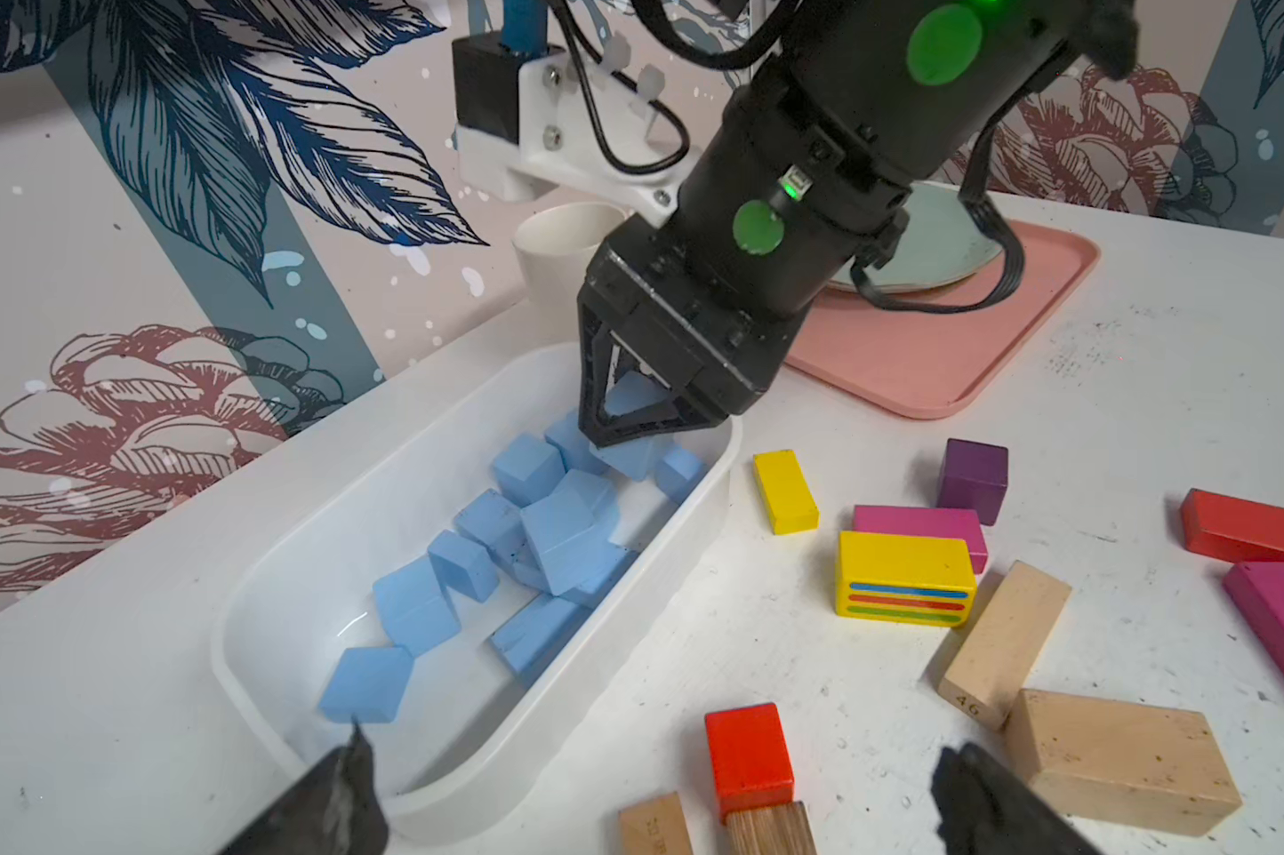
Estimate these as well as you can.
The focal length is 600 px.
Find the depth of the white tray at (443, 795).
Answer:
About 19 cm.
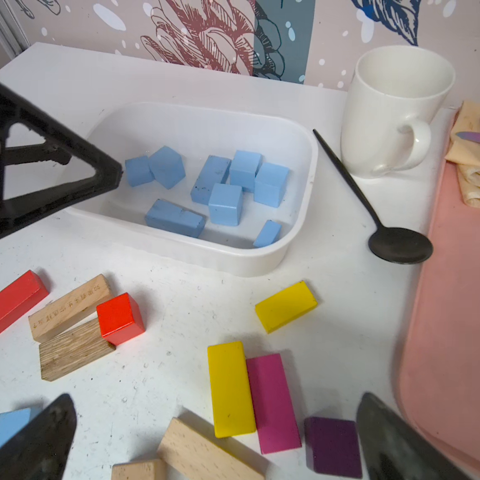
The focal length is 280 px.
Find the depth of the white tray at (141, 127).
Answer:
About 36 cm.
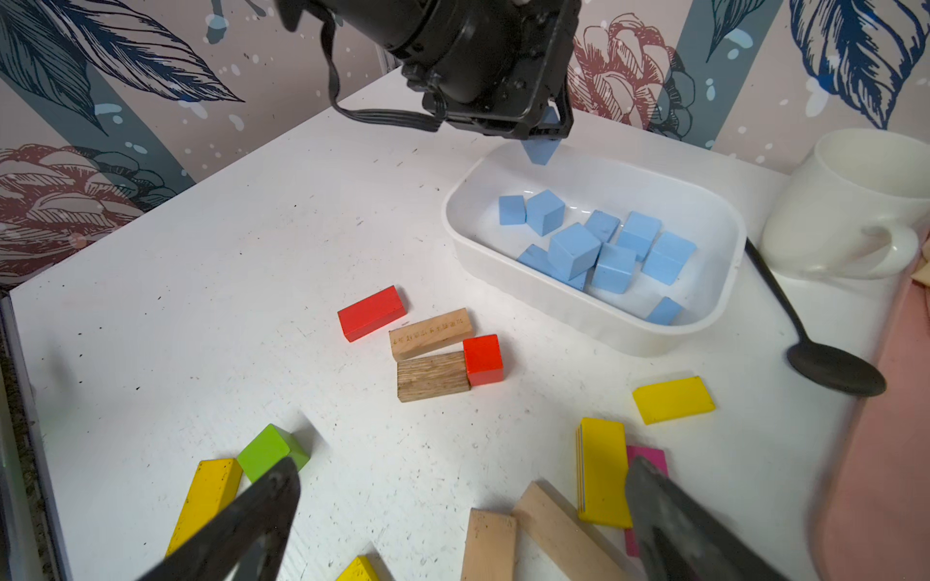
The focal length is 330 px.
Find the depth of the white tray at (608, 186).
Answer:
About 35 cm.
